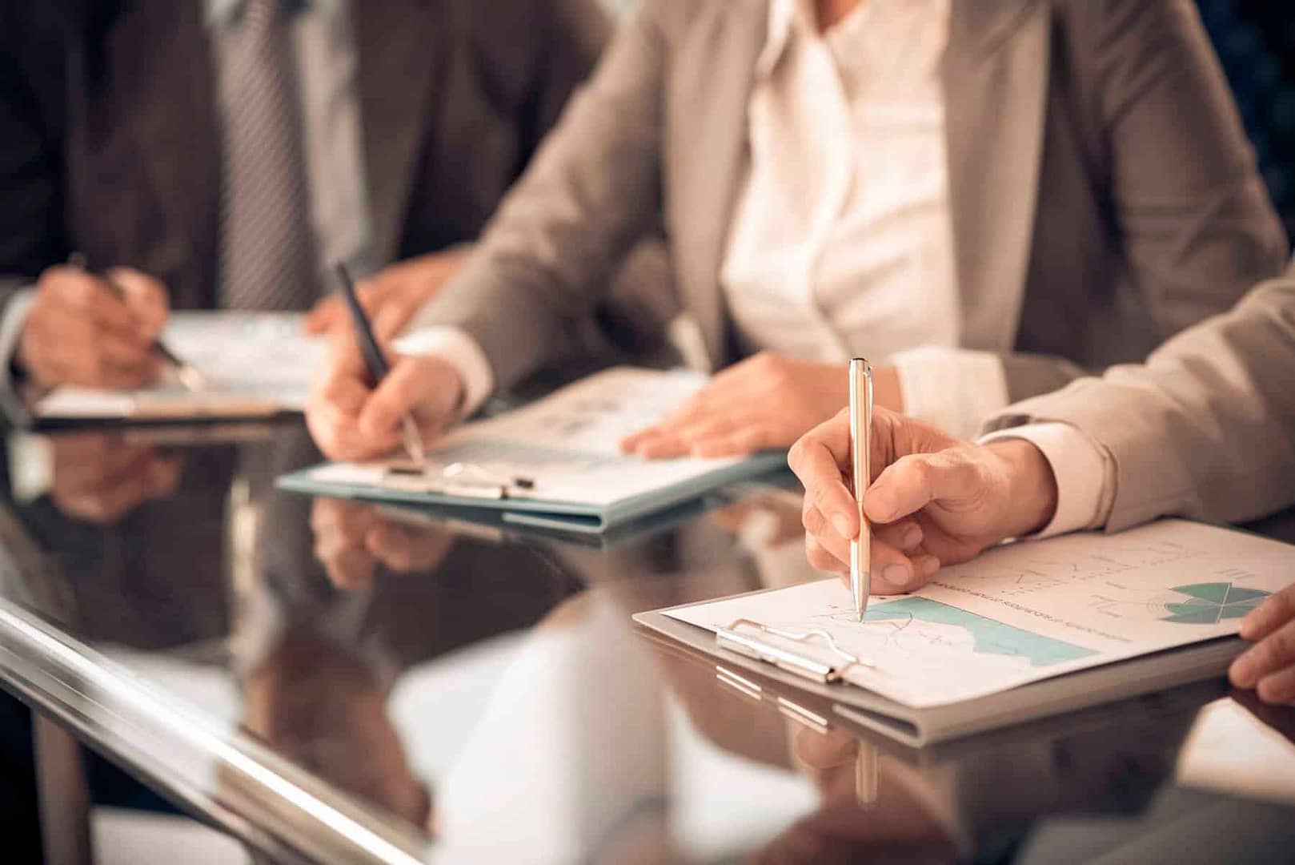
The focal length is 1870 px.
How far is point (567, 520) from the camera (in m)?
1.069
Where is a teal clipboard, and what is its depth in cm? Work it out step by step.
Position in the image: (552, 507)
Edges: (280, 488), (785, 468)
Apparent span = √((785 - 280)² + (488 - 468)²) = 505 px
Actual span ≈ 29.3 cm
Depth = focal length · actual span / apparent span = 1870 · 29.3 / 505 = 108.5 cm
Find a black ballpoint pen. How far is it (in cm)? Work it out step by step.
Position in the image: (377, 360)
Edges: (335, 265), (421, 467)
Apparent span = √((421 - 335)² + (467 - 265)²) = 220 px
Actual span ≈ 14.4 cm
Depth = focal length · actual span / apparent span = 1870 · 14.4 / 220 = 122.4 cm
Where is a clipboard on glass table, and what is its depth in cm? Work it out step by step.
Position in the image: (551, 462)
Edges: (278, 485), (783, 454)
Apparent span = √((783 - 278)² + (485 - 454)²) = 506 px
Actual span ≈ 31.2 cm
Depth = focal length · actual span / apparent span = 1870 · 31.2 / 506 = 115.3 cm
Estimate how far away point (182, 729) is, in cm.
82.5
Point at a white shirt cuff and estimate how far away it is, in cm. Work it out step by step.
Position in the image: (1070, 473)
Edges: (1039, 424), (1101, 524)
Apparent span = √((1101 - 1039)² + (524 - 424)²) = 118 px
Actual span ≈ 6.0 cm
Depth = focal length · actual span / apparent span = 1870 · 6.0 / 118 = 95.1 cm
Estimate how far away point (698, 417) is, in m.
1.170
